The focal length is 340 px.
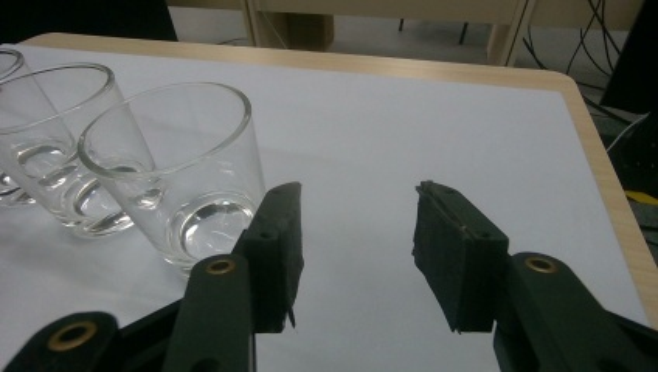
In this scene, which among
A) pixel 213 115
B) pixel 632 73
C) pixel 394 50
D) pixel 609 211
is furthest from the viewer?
pixel 394 50

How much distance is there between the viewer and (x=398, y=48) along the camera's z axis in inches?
79.10

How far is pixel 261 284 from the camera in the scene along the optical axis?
7.5 cm

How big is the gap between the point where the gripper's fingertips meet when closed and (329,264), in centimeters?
8.8

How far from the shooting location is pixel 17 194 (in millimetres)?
237

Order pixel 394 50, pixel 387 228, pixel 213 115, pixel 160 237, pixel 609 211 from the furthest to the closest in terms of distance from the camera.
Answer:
1. pixel 394 50
2. pixel 609 211
3. pixel 387 228
4. pixel 213 115
5. pixel 160 237

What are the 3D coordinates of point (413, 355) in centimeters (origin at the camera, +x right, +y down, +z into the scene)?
(3.9, 7.8, 15.4)

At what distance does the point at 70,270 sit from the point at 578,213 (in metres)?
0.309

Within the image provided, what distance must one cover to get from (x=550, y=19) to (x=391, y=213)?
1.514 m

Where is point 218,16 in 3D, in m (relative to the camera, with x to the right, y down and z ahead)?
(-0.854, -1.317, 2.586)

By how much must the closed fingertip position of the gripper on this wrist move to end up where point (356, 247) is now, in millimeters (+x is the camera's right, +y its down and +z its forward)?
(7, 29, 86)

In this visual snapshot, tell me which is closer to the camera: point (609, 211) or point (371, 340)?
point (371, 340)

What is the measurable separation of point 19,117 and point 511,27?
1603 millimetres

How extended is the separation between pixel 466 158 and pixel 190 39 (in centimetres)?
247.9

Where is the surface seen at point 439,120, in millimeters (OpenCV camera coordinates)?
(95, -57, 288)

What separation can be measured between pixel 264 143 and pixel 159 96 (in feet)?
0.365

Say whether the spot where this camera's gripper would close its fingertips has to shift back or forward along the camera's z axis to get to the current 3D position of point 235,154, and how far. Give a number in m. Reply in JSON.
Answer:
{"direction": "forward", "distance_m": 0.029}

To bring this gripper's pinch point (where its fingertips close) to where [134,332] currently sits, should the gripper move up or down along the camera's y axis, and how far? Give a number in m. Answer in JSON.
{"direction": "down", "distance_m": 0.020}

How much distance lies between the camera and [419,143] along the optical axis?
266mm

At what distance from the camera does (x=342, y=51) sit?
2013mm

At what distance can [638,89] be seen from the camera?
1.096 m

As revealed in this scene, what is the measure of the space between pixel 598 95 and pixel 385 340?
1.870 metres

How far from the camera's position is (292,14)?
1.916 m

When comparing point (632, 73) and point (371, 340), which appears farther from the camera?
point (632, 73)

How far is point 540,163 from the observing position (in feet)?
0.797

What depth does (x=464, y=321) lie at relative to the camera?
0.077m

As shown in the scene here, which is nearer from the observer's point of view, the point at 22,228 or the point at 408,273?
the point at 408,273
